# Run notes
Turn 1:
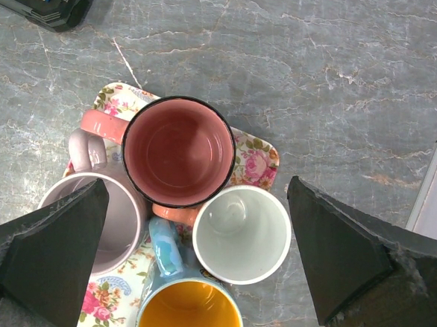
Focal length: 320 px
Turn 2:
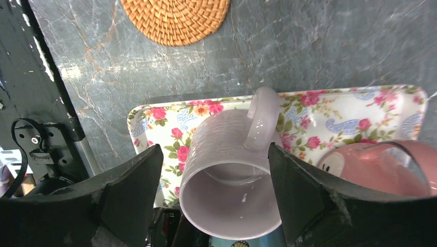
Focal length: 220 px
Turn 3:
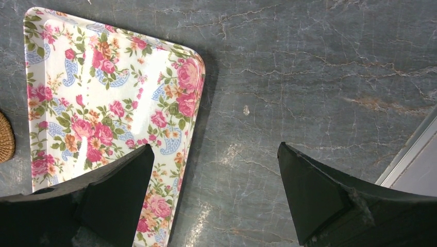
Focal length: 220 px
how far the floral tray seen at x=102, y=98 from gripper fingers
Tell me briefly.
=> From the fingertips, the distance to the floral tray seen at x=102, y=98 comes to 18.1 centimeters.
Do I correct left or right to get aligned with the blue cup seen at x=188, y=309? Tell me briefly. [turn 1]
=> Relative to the end effector, the blue cup seen at x=188, y=309 falls on the left.
